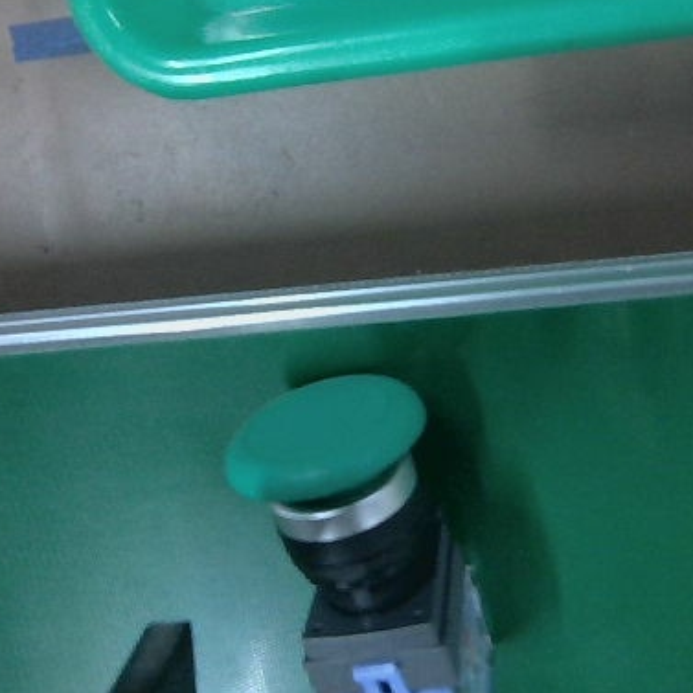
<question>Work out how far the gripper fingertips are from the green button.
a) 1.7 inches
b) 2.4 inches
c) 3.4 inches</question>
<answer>a)</answer>
